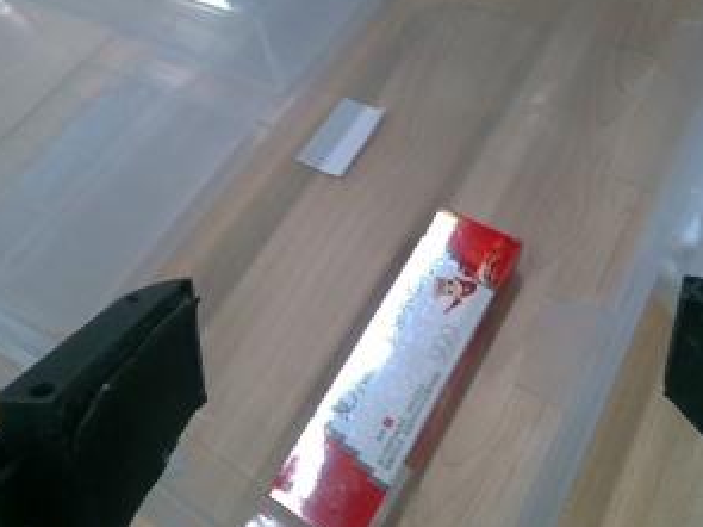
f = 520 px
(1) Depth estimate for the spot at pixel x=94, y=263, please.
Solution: 29.0 centimetres
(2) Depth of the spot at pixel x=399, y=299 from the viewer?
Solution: 21.9 centimetres
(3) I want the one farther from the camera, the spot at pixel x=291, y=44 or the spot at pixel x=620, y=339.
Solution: The spot at pixel x=291, y=44
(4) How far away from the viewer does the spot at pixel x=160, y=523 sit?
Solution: 22.1 centimetres
